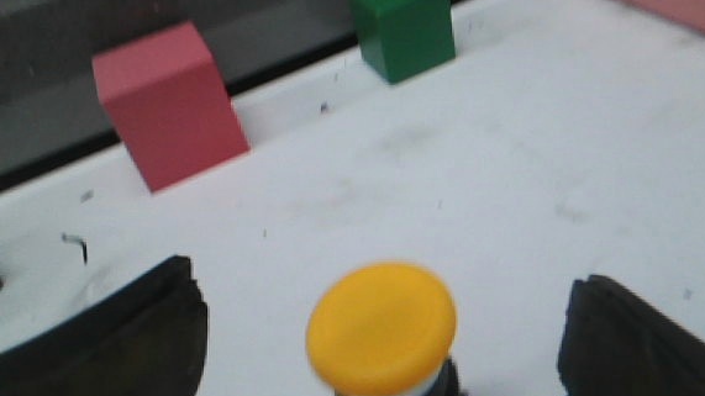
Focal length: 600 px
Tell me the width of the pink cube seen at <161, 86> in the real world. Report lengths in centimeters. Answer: Roughly 5.8 cm.
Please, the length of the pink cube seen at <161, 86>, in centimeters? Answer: Roughly 8.5 cm.
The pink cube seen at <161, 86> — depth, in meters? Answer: Roughly 0.314 m.
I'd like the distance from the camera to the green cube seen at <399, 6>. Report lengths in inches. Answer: Roughly 14.0 in.
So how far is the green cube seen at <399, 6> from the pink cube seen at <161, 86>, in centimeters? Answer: Roughly 14.0 cm.
